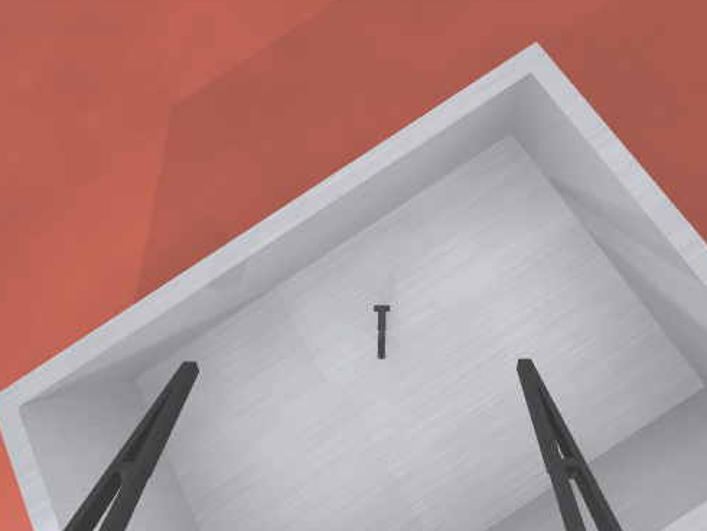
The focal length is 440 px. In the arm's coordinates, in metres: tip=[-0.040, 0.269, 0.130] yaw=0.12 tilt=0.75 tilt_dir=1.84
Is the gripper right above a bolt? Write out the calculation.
Bolt: at (381, 329)
Where the gripper would land, going straight down: (378, 351)
Offset right in the image ≈ 0.001 m
Offset up in the image ≈ 0.007 m
Image right, in the arm's axes = (cos(yaw), sin(yaw)) = (cos(0.12), sin(0.12)) = (0.993, 0.120)
Image up, in the arm's axes = (-sin(yaw), cos(yaw)) = (-0.120, 0.993)
Move = offset right · image right + offset up · image up = 0.001 · (0.993, 0.120) + 0.007 · (-0.120, 0.993) = (0.000, 0.007) m
Goal = tip + move = (-0.040, 0.269) + (0.000, 0.007) = (-0.040, 0.276) m
Length of the move = √(0.000² + 0.007²) = 0.007 m
Lined up (within 0.02 m)? 0.007 < 0.02, so yes
